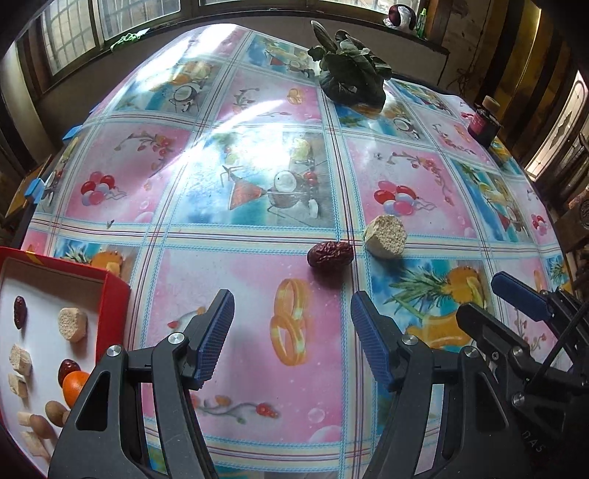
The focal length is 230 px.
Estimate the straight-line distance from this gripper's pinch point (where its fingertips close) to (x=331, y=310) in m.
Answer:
0.027

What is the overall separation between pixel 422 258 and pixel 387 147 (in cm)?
13.7

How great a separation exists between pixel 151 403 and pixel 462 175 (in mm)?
376

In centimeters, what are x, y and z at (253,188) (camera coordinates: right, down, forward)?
(-3.1, -4.3, 18.1)

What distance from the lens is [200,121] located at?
0.733 ft

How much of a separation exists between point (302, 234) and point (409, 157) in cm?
16.4

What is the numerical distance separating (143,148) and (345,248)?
225 mm

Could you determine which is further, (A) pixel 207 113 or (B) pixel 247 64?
(B) pixel 247 64

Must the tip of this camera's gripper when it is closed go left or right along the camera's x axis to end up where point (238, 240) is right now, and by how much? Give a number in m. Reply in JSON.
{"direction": "left", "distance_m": 0.037}

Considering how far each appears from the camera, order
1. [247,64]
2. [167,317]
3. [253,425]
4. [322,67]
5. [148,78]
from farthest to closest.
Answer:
[322,67] → [247,64] → [148,78] → [167,317] → [253,425]

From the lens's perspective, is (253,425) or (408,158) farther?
(408,158)

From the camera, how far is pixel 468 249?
0.536 feet

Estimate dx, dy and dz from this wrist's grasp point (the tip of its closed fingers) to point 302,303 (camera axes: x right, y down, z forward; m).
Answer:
(0.007, 0.004, 0.006)

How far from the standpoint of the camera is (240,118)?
0.772 feet

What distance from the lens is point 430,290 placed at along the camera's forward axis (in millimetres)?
144

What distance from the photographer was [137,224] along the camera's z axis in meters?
0.160

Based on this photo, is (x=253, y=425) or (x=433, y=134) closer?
(x=253, y=425)

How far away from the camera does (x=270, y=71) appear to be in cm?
28.5

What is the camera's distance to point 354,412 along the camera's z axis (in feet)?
0.337

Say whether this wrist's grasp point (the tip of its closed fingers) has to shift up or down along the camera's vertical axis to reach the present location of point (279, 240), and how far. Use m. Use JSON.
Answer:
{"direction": "up", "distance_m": 0.035}

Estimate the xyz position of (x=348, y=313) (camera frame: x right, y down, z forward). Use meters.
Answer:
(0.035, 0.046, 0.135)

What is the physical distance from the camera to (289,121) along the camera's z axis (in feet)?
0.773

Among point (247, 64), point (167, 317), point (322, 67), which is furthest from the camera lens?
point (322, 67)

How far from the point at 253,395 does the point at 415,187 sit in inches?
8.62

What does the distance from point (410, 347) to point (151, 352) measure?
100 mm

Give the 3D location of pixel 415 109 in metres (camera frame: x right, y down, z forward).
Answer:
(0.212, -0.224, 0.298)

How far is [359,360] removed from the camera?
12.0cm
